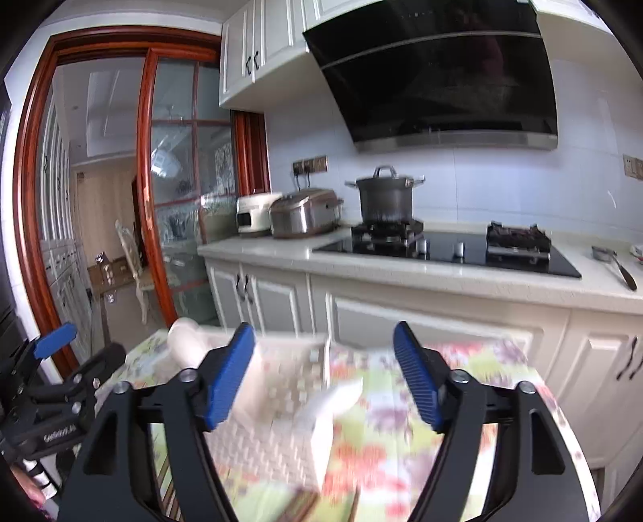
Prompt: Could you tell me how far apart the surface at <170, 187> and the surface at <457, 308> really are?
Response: Roughly 147.8 cm.

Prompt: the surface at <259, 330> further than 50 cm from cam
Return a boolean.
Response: true

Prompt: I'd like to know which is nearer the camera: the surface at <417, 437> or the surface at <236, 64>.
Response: It looks like the surface at <417, 437> is nearer.

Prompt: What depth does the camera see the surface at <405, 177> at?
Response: Around 74.7 cm.

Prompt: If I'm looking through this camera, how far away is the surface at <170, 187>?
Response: The camera is 118.6 cm from the surface at <170, 187>.

